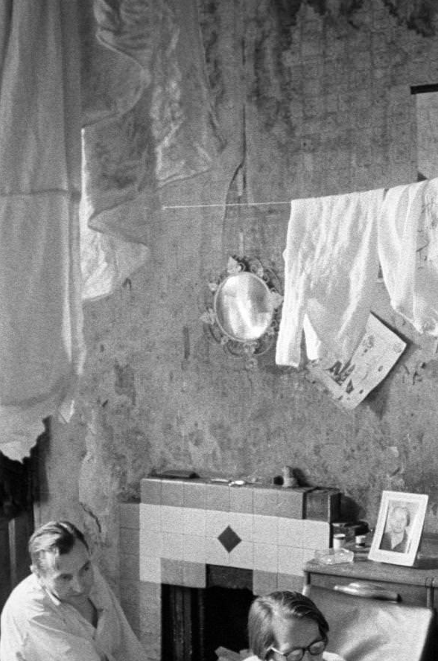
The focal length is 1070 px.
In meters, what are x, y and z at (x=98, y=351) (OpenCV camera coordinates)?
(-0.65, 0.12, 5.82)

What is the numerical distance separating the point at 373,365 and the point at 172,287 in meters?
1.20

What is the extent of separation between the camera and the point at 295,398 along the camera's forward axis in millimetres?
5158

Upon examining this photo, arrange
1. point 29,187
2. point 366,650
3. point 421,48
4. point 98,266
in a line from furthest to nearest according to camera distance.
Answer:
point 421,48
point 366,650
point 98,266
point 29,187

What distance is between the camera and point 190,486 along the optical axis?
5272mm

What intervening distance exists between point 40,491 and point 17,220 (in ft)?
14.0

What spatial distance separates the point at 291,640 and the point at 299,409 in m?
1.89

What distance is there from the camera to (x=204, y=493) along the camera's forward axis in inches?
206

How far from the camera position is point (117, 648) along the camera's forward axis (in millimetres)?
4402

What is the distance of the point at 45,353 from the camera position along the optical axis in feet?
5.82

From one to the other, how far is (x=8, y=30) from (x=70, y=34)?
10 centimetres

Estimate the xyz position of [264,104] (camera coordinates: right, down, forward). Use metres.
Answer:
(0.22, -1.06, 5.31)

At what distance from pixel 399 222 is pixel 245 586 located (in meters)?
2.17

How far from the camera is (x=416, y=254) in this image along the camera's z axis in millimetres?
3725

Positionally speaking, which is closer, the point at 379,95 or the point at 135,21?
the point at 135,21

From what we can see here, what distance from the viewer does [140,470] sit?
5601 mm

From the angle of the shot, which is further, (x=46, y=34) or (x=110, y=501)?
(x=110, y=501)

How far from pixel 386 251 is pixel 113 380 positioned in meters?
2.29

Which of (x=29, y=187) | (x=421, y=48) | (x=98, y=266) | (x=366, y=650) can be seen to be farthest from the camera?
(x=421, y=48)

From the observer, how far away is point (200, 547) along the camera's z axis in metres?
5.23

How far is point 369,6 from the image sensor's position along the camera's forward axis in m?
5.01

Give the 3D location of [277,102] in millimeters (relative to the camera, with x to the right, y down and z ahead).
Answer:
(279, -1060, 5267)
